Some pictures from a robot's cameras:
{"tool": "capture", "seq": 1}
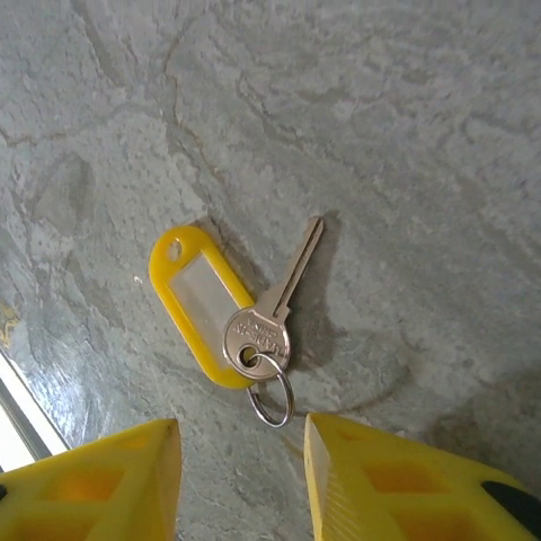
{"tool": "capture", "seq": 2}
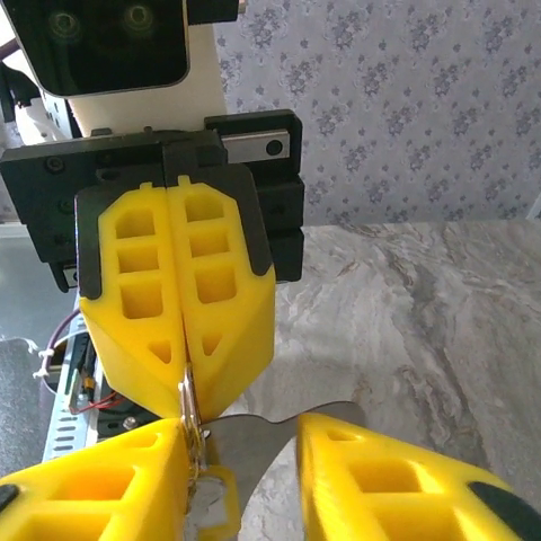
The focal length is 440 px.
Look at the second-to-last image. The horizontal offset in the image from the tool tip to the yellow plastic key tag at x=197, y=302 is 0.5 in left.
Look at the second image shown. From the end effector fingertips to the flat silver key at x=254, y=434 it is 0.9 in.
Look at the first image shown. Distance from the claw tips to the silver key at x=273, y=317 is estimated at 1.2 in.
